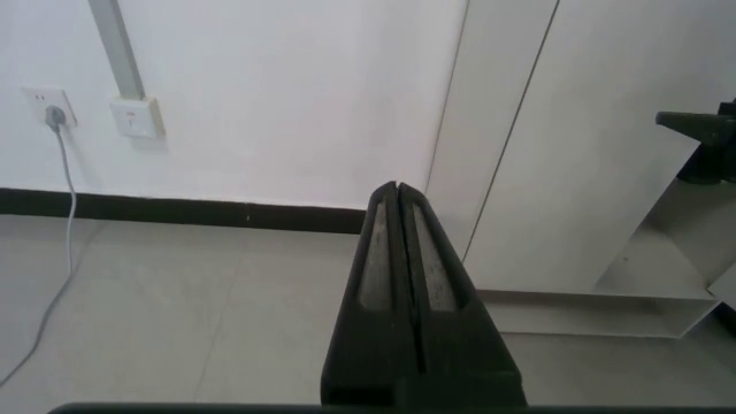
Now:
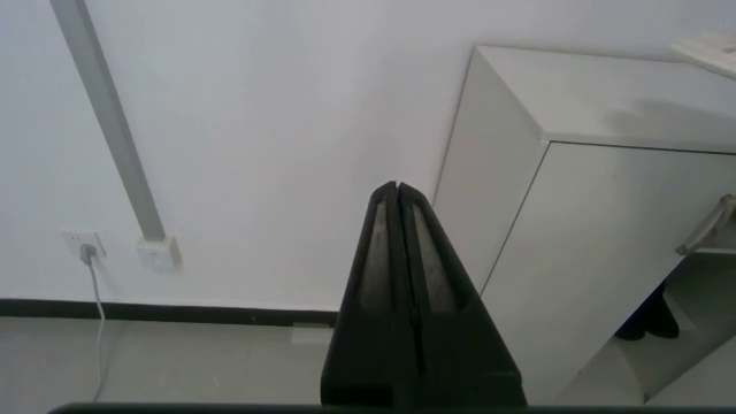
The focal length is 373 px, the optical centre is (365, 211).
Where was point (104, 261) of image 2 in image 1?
[75, 134]
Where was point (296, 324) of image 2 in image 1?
[297, 228]
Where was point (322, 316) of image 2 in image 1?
[327, 217]
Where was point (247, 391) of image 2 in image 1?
[241, 291]
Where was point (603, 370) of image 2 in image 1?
[659, 258]
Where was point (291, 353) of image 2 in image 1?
[292, 255]
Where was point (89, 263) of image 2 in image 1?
[56, 130]
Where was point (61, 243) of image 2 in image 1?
[23, 105]
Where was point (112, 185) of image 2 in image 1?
[80, 17]
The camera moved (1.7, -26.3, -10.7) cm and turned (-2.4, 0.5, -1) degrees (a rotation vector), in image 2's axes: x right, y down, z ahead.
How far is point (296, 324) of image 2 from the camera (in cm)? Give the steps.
In image 1: (297, 228)
Lens distortion: small
With the camera's turn undone = (297, 228) rotated by (2.4, -0.5, 1) degrees = (294, 211)
Disparity in y = 211 - 324 = -113 px
Pixels from centre = 211 - 211 = 0 px
Depth = (focal length * move down - pixels from centre * move ahead) / disparity = (373 * (-26.3) - 0 * (-10.7)) / (-113) = (-9809.9 - 0) / (-113) = -9809.9 / (-113) = 86.8 cm
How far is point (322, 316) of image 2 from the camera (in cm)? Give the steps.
In image 1: (327, 217)
Lens distortion: small
With the camera's turn undone = (327, 217) rotated by (2.4, -0.5, 1) degrees = (324, 201)
Disparity in y = 201 - 316 = -115 px
Pixels from centre = 201 - 211 = -10 px
Depth = (focal length * move down - pixels from centre * move ahead) / disparity = (373 * (-26.3) - (-10) * (-10.7)) / (-115) = (-9809.9 - 107) / (-115) = -9916.9 / (-115) = 86.2 cm
